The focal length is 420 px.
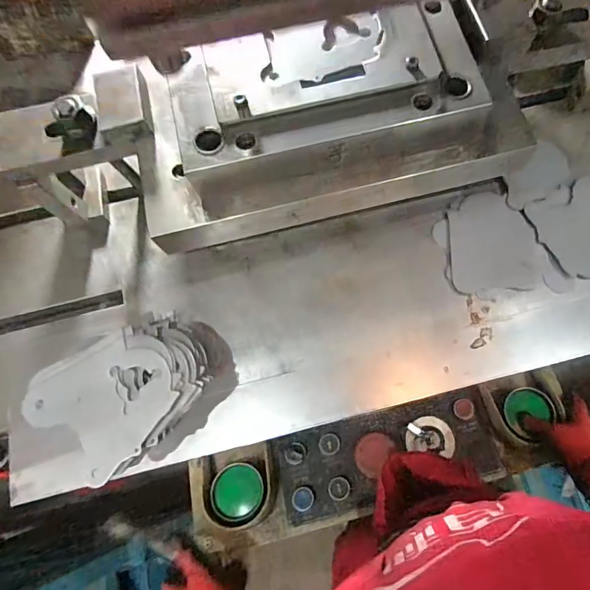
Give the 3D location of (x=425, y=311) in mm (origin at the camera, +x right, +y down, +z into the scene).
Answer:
(178, 23, 543)

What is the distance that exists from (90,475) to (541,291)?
0.581 metres

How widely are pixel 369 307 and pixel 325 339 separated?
7.3cm

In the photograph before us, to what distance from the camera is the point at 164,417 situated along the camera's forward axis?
17.98 inches

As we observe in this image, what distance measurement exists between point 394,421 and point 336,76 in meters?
0.451

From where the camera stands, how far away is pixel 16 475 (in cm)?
56.2

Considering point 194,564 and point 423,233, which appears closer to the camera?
point 194,564

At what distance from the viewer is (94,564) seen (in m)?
0.802

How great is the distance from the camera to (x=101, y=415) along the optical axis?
466 mm

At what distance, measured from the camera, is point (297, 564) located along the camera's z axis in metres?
1.148

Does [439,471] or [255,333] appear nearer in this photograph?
[439,471]

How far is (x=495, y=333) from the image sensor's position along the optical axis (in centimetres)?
53.0

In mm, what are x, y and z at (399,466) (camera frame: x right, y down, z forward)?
(124, 201, 468)

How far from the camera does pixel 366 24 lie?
1.489ft

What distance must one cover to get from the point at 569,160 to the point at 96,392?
0.699 m

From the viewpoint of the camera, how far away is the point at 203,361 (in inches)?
19.39

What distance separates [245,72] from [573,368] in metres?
1.354

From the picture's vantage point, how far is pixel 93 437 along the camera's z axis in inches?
18.17

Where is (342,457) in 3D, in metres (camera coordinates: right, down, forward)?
(0.069, 0.227, 0.572)

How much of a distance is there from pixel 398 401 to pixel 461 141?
1.060ft

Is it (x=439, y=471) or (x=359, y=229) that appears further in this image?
(x=359, y=229)
